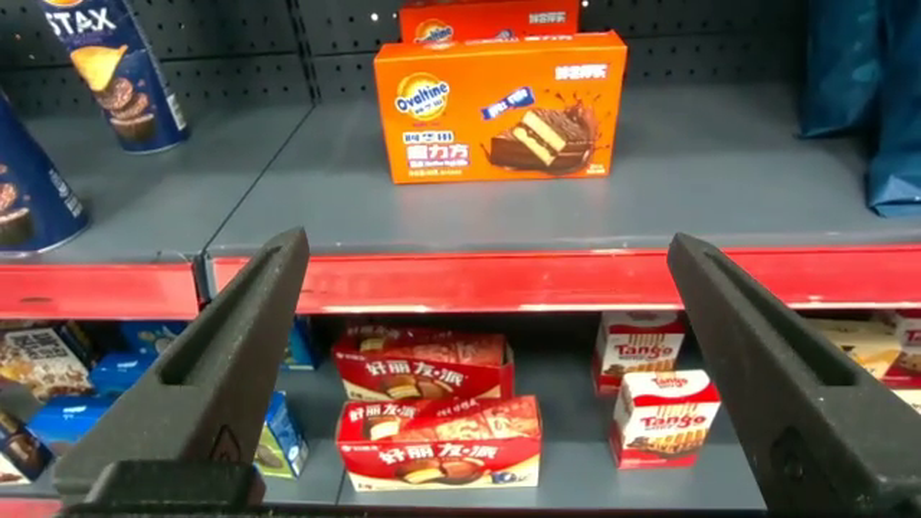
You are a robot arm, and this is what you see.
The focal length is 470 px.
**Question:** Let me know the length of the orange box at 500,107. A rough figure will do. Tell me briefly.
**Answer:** Around 18 cm long.

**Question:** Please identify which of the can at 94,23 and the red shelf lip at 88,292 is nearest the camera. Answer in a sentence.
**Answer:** The red shelf lip is closer to the camera.

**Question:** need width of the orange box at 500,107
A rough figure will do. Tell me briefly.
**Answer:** Roughly 10 cm.

